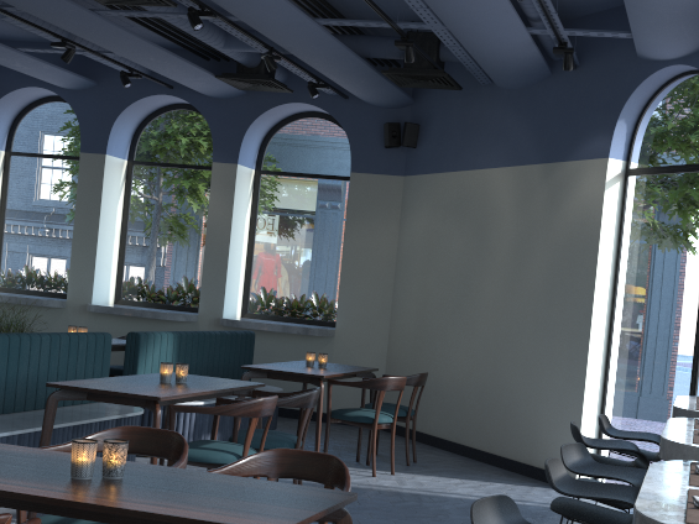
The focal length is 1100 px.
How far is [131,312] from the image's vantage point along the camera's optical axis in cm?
1216

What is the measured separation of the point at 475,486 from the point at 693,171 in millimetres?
2928

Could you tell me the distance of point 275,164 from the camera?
12598 mm

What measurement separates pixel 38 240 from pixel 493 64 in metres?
6.72

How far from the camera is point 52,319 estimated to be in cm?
1281

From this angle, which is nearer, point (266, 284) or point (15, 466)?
point (15, 466)

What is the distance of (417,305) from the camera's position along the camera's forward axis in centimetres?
1108

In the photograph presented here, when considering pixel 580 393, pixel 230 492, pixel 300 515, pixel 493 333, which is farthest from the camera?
pixel 493 333

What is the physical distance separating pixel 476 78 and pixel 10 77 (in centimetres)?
587

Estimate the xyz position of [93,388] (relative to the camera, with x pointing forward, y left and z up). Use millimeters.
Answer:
(6123, 1386, -695)

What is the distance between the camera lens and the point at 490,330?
987cm

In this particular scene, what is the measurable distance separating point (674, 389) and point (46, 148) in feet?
27.8

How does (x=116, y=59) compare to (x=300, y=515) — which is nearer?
(x=300, y=515)

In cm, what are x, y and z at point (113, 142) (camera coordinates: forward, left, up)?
(1280, 264, 134)

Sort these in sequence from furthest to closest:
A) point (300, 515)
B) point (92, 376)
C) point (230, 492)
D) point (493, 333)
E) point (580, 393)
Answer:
point (493, 333) → point (580, 393) → point (92, 376) → point (230, 492) → point (300, 515)

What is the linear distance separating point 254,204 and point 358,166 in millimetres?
1501

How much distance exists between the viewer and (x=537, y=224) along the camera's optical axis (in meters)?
9.39

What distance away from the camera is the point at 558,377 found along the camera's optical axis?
8902 mm

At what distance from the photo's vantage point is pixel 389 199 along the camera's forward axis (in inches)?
458

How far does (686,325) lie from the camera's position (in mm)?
7940

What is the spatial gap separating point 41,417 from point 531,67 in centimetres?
473

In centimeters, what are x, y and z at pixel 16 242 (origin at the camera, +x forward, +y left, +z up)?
(1358, 394, 22)

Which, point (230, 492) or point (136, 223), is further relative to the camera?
point (136, 223)
